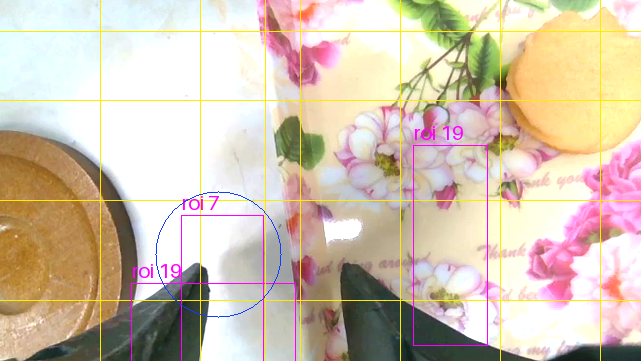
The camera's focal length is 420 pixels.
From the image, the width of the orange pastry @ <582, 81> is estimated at four centimetres.
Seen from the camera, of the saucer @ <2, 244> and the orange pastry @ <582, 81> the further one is the saucer.
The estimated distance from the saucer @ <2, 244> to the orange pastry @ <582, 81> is twenty-two centimetres.
